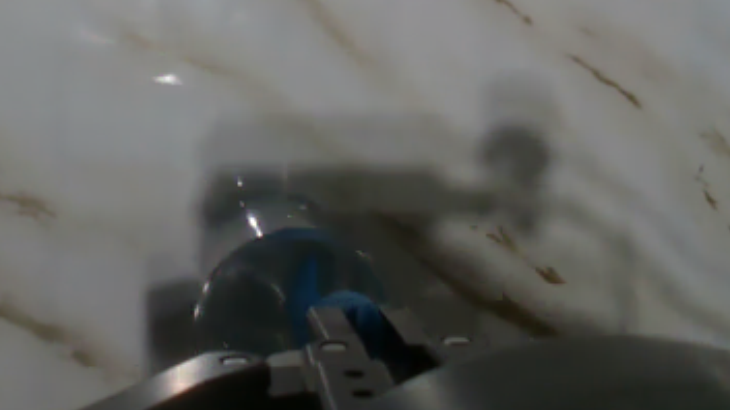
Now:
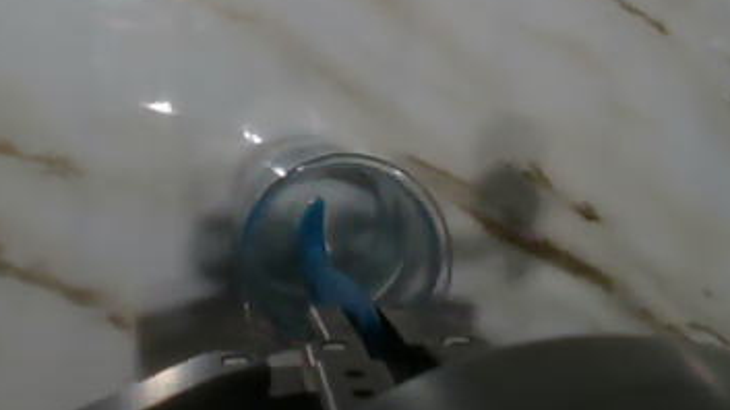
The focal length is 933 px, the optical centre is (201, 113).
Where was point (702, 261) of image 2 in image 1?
[660, 329]
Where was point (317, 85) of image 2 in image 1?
[290, 141]
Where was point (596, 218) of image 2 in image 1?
[558, 281]
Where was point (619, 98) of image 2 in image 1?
[587, 167]
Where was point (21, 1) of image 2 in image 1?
[3, 46]
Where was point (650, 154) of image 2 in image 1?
[615, 222]
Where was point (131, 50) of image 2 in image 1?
[108, 99]
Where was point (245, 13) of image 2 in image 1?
[222, 67]
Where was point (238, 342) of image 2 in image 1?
hidden
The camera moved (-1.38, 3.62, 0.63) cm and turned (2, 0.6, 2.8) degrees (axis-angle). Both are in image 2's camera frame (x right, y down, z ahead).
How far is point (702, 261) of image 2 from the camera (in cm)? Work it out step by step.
In image 1: (660, 329)
Lens distortion: small
Without the rotation = (660, 329) rotated by (-2, -0.6, -2.8) degrees = (662, 340)
Disparity in y = 340 - 261 = 79 px
Pixels from centre = 340 - 113 = 227 px
Depth = (focal length * move down - pixels from centre * move ahead) / disparity = (933 * 3.62 - 227 * 0.63) / 79 = (3377.46 - 143.01) / 79 = 3234.45 / 79 = 40.9 cm
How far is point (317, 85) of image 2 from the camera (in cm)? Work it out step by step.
In image 1: (290, 141)
Lens distortion: small
Without the rotation = (290, 141) rotated by (-2, -0.6, -2.8) degrees = (282, 169)
Disparity in y = 169 - 85 = 84 px
Pixels from centre = 169 - 113 = 56 px
Depth = (focal length * move down - pixels from centre * move ahead) / disparity = (933 * 3.62 - 56 * 0.63) / 84 = (3377.46 - 35.28) / 84 = 3342.18 / 84 = 39.8 cm
